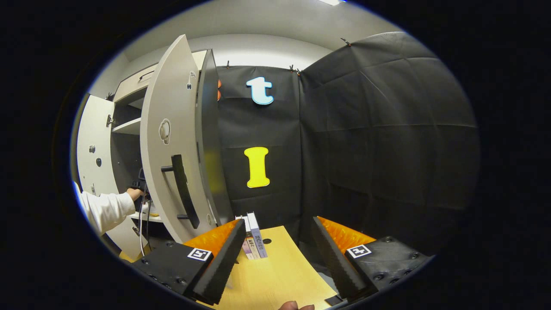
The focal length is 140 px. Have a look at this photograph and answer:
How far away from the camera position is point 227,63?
2.762 feet

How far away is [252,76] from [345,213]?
4.270ft

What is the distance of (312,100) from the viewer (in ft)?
3.045

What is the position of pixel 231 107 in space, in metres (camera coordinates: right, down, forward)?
(-0.317, -0.409, 0.891)

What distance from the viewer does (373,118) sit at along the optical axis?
1.650 ft

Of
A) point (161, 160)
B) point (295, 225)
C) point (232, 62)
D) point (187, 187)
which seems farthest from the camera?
point (295, 225)

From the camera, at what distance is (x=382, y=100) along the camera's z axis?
0.427m

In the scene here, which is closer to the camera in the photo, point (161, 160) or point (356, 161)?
point (161, 160)

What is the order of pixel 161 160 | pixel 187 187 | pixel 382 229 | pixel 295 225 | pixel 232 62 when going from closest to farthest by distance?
1. pixel 161 160
2. pixel 187 187
3. pixel 382 229
4. pixel 232 62
5. pixel 295 225

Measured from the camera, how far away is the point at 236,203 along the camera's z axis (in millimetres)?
958

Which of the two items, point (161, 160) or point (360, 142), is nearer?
point (161, 160)

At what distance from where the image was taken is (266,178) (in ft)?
3.374

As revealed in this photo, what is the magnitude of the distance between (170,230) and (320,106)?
1.012 meters

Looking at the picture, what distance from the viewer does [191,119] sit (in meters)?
0.327

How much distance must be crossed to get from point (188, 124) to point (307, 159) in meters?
0.910

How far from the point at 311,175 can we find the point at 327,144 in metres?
0.320

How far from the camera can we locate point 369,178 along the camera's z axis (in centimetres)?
56.1

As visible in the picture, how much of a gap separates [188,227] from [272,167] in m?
0.851

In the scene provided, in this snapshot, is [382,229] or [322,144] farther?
[322,144]

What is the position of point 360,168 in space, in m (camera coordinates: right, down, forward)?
(0.433, 0.059, 0.614)

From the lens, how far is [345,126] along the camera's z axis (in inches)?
27.00

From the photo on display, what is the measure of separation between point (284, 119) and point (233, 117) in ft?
1.287

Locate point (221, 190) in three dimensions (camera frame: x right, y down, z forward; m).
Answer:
(-0.249, 0.167, 0.585)
